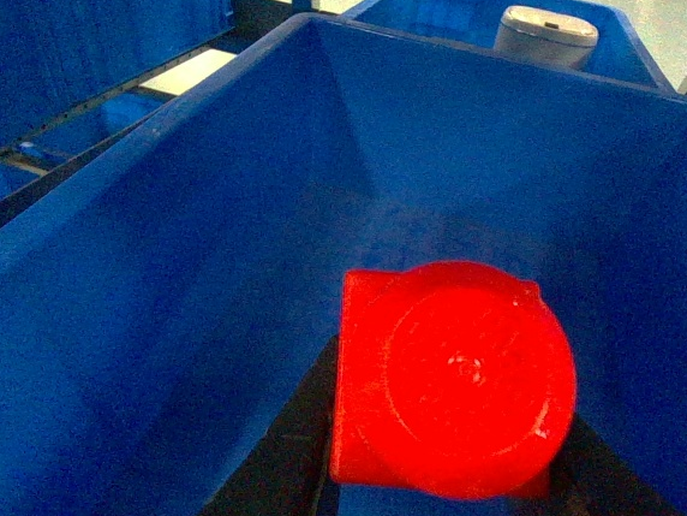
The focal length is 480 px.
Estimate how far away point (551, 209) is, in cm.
46.5
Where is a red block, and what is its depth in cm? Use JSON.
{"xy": [456, 384], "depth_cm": 6.4}
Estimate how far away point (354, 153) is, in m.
0.483
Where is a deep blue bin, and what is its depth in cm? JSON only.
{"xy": [78, 19], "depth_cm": 55.9}
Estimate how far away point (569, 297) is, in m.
0.436
